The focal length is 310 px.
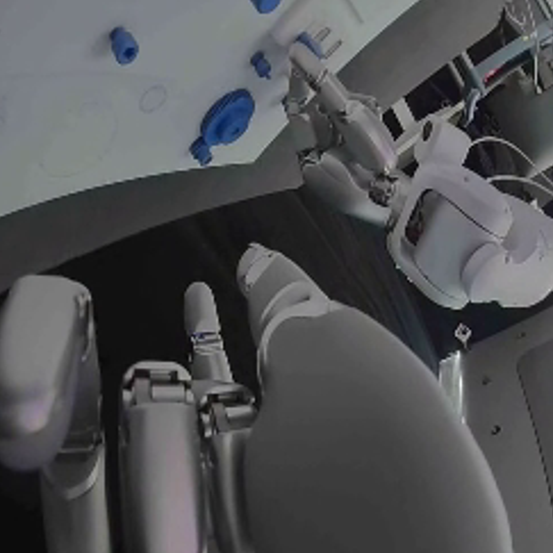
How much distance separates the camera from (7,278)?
244 millimetres

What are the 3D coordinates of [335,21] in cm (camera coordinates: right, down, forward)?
(5.6, -20.4, 27.0)

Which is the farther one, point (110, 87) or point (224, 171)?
point (224, 171)

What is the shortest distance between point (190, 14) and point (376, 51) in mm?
328

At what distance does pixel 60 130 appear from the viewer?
0.571 feet

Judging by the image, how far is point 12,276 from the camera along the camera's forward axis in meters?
0.249

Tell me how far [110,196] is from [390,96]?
1.910 ft

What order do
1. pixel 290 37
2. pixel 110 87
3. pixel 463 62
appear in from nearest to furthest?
1. pixel 110 87
2. pixel 290 37
3. pixel 463 62

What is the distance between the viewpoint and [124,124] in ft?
0.718

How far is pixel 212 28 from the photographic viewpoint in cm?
19.1

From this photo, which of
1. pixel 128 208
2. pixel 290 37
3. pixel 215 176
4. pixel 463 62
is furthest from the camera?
pixel 463 62

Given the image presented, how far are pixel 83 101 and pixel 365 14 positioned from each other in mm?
273

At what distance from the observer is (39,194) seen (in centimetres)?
20.0

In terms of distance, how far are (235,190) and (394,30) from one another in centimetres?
33.5

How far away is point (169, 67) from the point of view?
0.645 ft

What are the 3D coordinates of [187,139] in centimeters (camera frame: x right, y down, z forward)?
(-9.0, -11.5, 30.4)

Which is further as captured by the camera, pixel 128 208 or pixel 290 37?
pixel 128 208

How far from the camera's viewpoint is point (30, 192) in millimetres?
190

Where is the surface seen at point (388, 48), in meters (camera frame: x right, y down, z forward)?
(0.161, -0.277, 0.405)

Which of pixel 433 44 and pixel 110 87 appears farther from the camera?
pixel 433 44

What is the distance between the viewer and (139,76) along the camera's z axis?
191 millimetres

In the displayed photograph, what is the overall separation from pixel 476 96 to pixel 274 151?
1.230 metres

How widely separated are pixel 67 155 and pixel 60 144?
14mm
